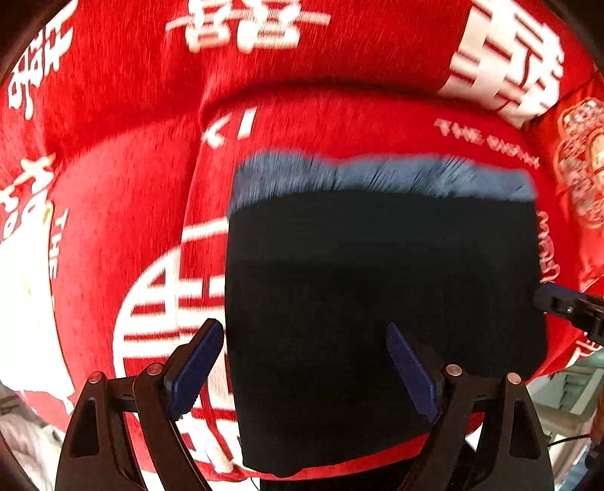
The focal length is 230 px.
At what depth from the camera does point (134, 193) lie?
0.219 metres

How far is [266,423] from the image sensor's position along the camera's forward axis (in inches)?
4.06

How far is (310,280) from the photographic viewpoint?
4.60 inches

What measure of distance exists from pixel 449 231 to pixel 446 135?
0.224m

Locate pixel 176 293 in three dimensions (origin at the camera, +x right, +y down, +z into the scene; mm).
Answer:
(-127, 36, 205)

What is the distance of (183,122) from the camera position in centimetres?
25.9

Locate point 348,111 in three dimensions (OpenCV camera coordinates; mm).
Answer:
(57, -184, 250)

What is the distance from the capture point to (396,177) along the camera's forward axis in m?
0.130

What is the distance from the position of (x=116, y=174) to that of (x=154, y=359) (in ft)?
0.779

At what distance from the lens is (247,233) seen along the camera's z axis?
12.5 centimetres

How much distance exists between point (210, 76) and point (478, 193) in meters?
0.313

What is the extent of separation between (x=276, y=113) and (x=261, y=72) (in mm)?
60

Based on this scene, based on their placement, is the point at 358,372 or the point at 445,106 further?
the point at 445,106

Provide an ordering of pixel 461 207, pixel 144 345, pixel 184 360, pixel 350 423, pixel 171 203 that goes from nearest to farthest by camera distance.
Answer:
1. pixel 184 360
2. pixel 350 423
3. pixel 461 207
4. pixel 144 345
5. pixel 171 203

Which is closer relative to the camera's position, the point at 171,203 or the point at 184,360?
the point at 184,360

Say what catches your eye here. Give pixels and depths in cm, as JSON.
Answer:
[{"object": "red cushion", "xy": [340, 121], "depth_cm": 24.5}, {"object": "grey-blue waistband", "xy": [378, 176], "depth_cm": 12.7}]

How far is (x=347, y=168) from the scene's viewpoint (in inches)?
4.96

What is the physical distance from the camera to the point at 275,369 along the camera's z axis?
0.355ft
